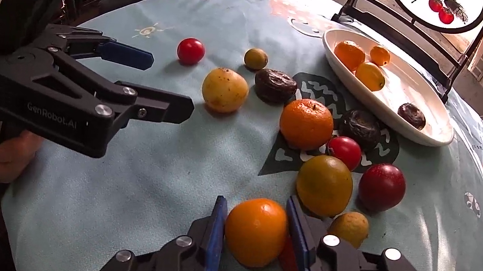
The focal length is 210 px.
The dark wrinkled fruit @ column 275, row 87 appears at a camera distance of 0.19 metres.
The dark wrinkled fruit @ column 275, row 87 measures 0.04 metres across.
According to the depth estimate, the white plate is 0.31 metres from the camera.
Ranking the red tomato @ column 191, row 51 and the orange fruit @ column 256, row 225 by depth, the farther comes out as the red tomato.
